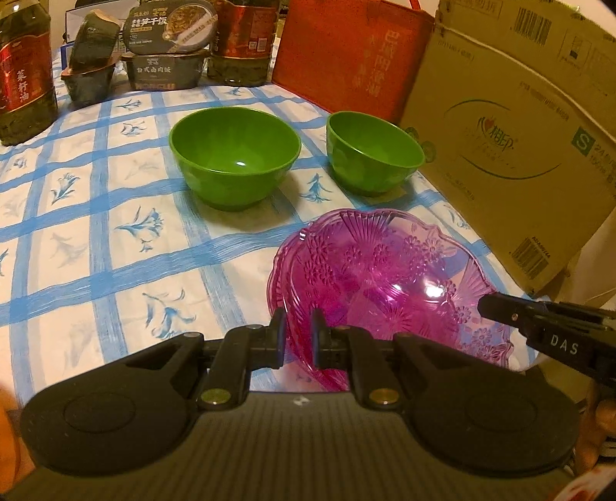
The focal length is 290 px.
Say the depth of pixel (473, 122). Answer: 368 mm
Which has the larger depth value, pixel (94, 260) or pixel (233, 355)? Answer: pixel (94, 260)
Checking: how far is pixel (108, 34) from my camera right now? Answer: 355 mm
